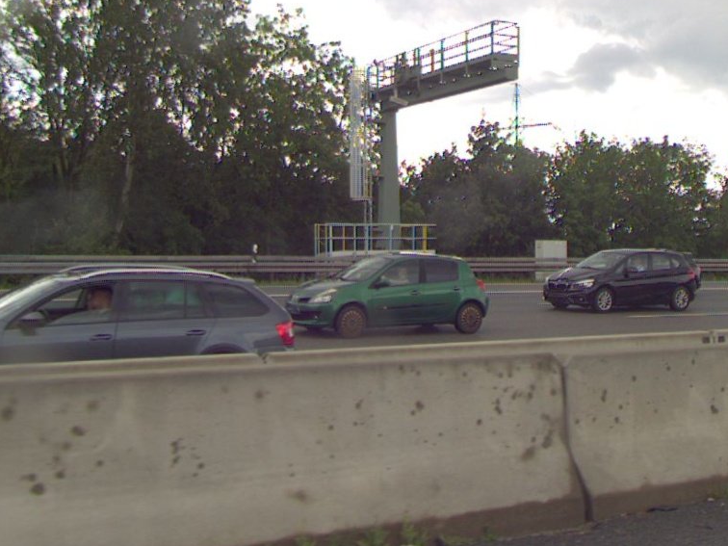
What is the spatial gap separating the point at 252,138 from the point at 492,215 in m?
22.7

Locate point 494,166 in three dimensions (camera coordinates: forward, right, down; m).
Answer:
(77.41, 10.70, -8.43)

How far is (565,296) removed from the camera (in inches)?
964

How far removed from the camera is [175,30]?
159 ft

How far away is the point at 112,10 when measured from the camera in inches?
1898

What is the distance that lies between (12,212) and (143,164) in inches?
314

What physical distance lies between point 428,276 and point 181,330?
8503mm

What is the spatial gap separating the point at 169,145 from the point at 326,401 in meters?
52.0

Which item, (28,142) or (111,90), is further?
(111,90)

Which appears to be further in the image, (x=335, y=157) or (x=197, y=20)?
(x=335, y=157)

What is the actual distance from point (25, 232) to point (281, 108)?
16.9m

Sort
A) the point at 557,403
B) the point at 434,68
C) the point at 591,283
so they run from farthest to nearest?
the point at 434,68 → the point at 591,283 → the point at 557,403

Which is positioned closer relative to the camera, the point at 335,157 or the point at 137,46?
the point at 137,46

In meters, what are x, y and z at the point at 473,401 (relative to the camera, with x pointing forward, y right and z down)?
(4.97, 0.57, 0.64)

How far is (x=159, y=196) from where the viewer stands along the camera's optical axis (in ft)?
210

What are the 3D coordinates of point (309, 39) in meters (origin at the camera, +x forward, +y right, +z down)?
(62.65, -3.61, -14.97)

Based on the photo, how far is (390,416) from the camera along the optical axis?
4.72 metres

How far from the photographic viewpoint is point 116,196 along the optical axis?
5251cm

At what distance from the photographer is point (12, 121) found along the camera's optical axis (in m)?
60.5

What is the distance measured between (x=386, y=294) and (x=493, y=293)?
237cm

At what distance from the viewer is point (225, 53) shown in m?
61.9

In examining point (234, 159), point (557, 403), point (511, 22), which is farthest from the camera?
point (234, 159)

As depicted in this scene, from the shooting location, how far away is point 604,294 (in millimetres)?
23757
